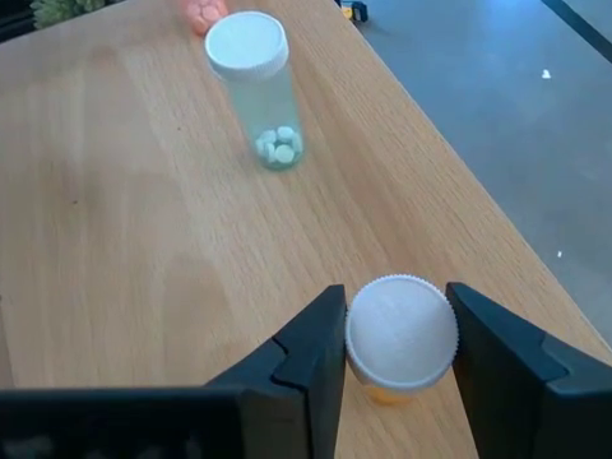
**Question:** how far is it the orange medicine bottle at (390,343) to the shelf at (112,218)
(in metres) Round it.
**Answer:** 0.14 m

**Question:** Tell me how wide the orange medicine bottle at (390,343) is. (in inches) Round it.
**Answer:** 1 in

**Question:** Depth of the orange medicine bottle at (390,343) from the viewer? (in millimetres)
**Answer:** 91 mm

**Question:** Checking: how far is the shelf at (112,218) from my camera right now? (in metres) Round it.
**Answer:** 0.18 m

